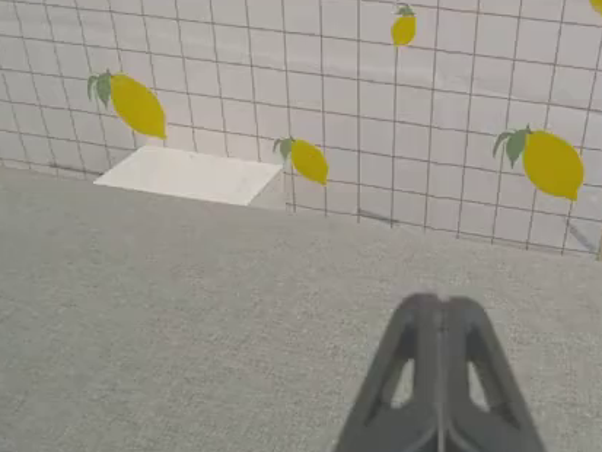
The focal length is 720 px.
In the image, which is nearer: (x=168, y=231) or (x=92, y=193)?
(x=168, y=231)

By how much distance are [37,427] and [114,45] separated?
0.815 m

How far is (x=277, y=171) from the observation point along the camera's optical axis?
41.04 inches

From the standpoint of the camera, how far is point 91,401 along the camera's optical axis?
1.089ft

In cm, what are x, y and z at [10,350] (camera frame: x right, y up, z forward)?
(-13.5, -5.9, 36.5)

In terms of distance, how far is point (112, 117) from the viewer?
111.3 cm

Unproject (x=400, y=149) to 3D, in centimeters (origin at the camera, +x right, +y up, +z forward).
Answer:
(13.6, 10.3, 96.3)

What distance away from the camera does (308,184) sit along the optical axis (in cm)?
104.4

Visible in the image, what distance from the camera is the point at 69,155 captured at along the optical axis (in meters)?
1.180

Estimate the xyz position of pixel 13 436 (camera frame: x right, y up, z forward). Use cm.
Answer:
(-11.7, -8.7, 31.6)

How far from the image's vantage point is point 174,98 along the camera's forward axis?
105.7cm

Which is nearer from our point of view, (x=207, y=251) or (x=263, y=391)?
(x=263, y=391)

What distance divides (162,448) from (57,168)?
3.129ft

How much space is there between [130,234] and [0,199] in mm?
110

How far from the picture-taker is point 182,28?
0.996 meters

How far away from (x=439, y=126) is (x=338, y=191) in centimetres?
18.3

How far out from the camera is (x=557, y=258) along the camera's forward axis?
427 millimetres

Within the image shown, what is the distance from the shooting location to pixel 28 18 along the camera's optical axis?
1077mm

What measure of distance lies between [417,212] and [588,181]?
0.233 m

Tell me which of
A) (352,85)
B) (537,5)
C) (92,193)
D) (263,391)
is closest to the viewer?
(263,391)

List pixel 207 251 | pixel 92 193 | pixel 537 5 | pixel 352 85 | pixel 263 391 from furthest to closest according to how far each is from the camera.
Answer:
pixel 352 85, pixel 537 5, pixel 92 193, pixel 207 251, pixel 263 391

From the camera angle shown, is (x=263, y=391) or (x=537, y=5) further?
(x=537, y=5)

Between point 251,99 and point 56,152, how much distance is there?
1.178 feet
